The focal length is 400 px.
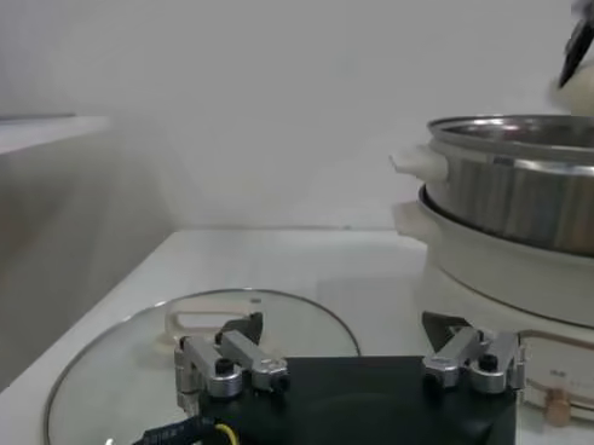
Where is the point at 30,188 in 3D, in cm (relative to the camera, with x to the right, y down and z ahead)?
(-50.0, -6.5, 77.9)

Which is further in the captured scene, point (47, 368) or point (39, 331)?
point (39, 331)

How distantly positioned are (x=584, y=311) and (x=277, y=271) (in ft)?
1.310

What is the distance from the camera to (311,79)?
2.154 feet

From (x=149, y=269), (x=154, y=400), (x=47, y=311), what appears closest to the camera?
(x=154, y=400)

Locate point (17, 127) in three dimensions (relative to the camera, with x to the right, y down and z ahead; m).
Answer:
(-0.332, -0.113, 0.493)

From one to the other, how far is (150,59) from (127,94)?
7.4 centimetres

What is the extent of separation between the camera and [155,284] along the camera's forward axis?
1.855ft

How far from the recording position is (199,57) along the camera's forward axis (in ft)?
2.181

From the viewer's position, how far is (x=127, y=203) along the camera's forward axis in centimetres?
77.1

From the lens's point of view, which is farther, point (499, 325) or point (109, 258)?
point (109, 258)

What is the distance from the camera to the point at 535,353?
0.976ft

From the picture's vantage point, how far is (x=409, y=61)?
24.76 inches

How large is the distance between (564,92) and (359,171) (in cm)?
35.8

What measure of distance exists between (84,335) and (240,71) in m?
0.453

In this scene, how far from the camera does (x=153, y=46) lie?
0.667 metres

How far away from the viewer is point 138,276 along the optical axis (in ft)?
1.943

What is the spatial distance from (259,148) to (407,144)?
0.844ft

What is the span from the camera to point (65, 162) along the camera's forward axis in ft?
2.476

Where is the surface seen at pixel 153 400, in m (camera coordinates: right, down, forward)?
(-0.128, 0.159, 0.361)

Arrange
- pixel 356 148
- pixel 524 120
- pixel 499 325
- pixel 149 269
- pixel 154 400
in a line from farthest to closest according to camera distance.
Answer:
pixel 356 148 > pixel 149 269 > pixel 524 120 > pixel 154 400 > pixel 499 325

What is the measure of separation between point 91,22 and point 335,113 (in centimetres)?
42.2

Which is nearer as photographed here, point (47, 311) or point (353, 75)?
point (353, 75)
